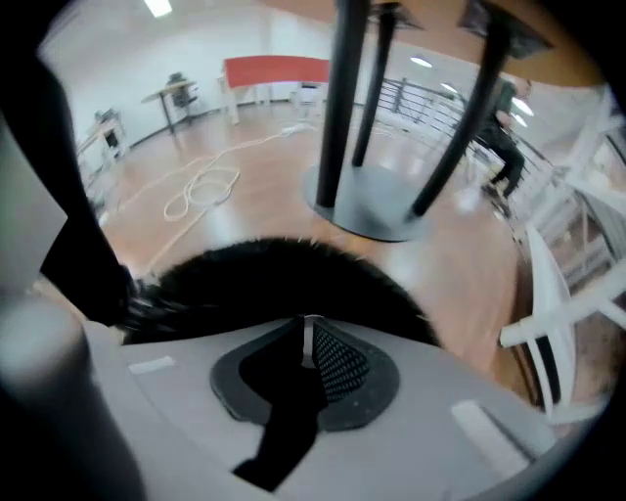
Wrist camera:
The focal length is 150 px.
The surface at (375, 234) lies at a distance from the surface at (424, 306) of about 0.240 m.
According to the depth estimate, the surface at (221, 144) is 0.778 m from the camera.
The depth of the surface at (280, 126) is 1.023 m.
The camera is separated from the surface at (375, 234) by 0.422 m.
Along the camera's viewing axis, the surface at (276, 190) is 0.499 m out.
